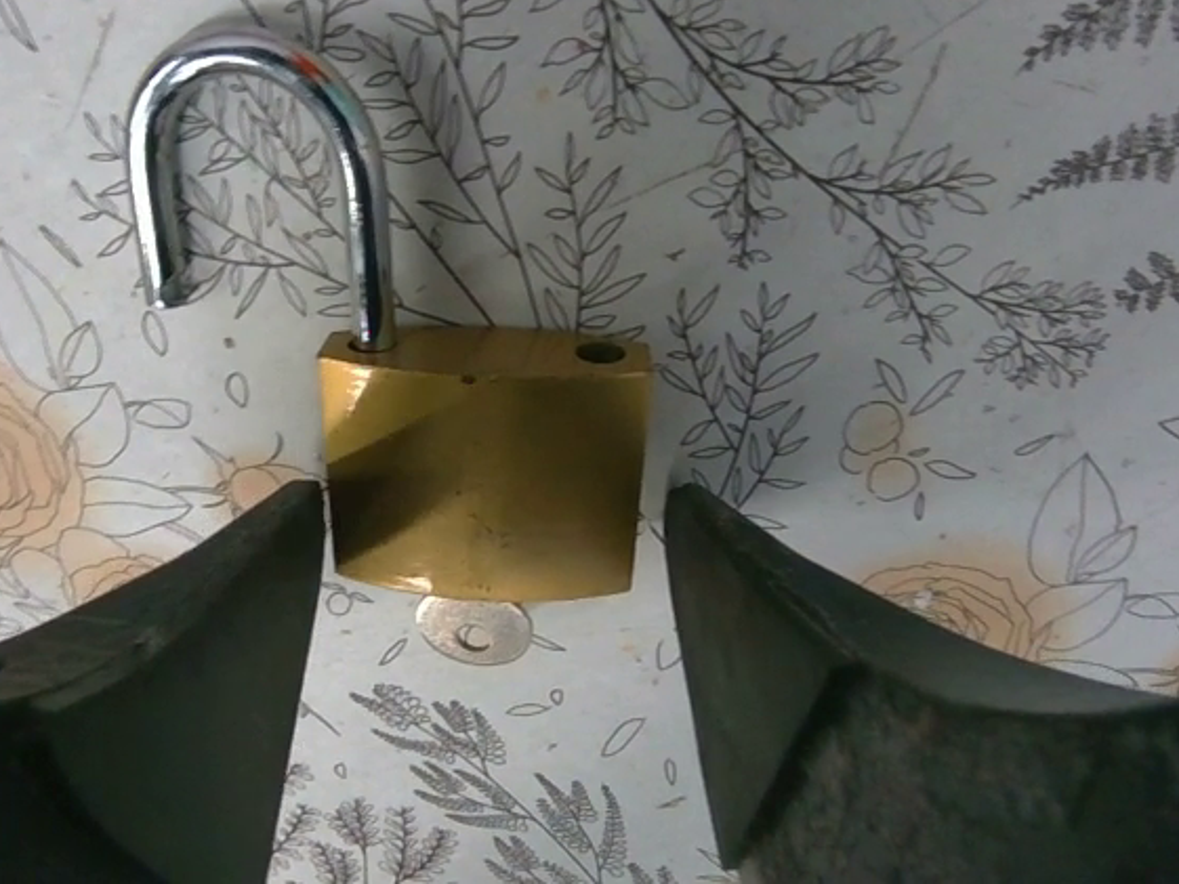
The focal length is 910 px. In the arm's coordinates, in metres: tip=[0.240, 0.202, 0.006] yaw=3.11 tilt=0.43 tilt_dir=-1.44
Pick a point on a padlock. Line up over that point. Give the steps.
Padlock: at (486, 421)
Where the gripper would land: (493, 501)
Error right in the image ≈ 0.000 m
Error up in the image ≈ 0.022 m
Image right, in the arm's axes = (cos(yaw), sin(yaw)) = (cos(3.11), sin(3.11)) = (-1.000, 0.032)
Image up, in the arm's axes = (-sin(yaw), cos(yaw)) = (-0.032, -1.000)
Move = error right × image right + error up × image up = 0.000 × (-1.000, 0.032) + 0.022 × (-0.032, -1.000) = (-0.001, -0.022) m
New position = tip + move = (0.240, 0.202) + (-0.001, -0.022) = (0.239, 0.180) m
Distance to move = √((-0.001)² + (-0.022)²) = 0.022 m
Lined up already (within 0.02 m)? 0.022 ≥ 0.02, so no
